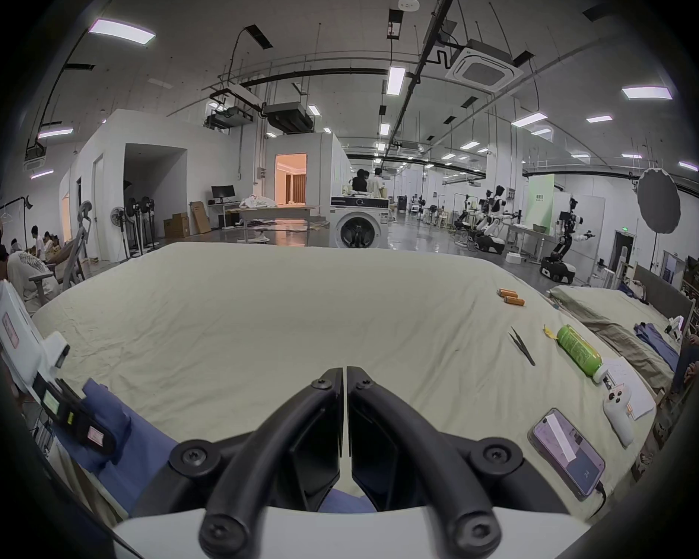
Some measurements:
> Quick one: depth of the point at (514, 372) in m?
Around 0.28 m
> Quick one: depth of the point at (368, 243) in m?
Around 2.22 m
> Quick one: depth of the point at (272, 278) in m?
Around 0.65 m
> Quick one: depth of the point at (252, 109) in m?
Around 4.73 m
> Quick one: depth of the point at (453, 142) in m?
Around 6.69 m
> Quick one: depth of the point at (467, 370) in m?
Around 0.31 m
> how far away is the point at (229, 204) from the camera in this shot
Give it in m.
Around 5.28 m
